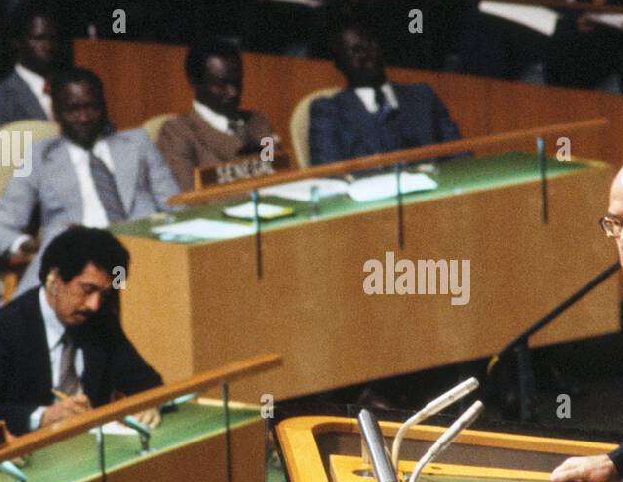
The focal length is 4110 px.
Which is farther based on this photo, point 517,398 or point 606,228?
point 517,398

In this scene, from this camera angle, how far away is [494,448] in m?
6.61

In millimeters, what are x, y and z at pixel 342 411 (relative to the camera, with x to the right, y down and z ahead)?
(50, 281, 6774)

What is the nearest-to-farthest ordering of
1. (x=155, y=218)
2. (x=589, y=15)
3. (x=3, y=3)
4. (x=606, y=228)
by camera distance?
(x=606, y=228), (x=155, y=218), (x=589, y=15), (x=3, y=3)

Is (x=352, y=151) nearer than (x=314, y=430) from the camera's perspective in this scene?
No

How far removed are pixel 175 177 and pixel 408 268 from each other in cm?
149

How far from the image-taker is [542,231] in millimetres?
14644

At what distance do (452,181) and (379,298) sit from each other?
0.78 m

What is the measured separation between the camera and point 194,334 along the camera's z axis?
13.0 m

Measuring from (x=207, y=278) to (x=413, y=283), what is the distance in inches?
49.4

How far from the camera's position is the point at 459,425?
5.78m

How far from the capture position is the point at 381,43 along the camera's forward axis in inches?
700

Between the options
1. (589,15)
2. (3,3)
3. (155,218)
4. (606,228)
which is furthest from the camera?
(3,3)

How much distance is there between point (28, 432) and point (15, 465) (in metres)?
0.68

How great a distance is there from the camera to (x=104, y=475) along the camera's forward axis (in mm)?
10046

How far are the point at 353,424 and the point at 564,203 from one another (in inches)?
318

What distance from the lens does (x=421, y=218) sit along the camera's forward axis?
14140mm

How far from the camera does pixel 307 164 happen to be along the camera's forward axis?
1595 centimetres

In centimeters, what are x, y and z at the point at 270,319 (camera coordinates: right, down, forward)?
(-14, 26, 1345)

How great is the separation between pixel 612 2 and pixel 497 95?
1059 mm

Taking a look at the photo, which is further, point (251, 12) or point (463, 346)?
point (251, 12)

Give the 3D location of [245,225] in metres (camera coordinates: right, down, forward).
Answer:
(-0.22, -0.05, 13.58)

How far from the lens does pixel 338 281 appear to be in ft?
45.3
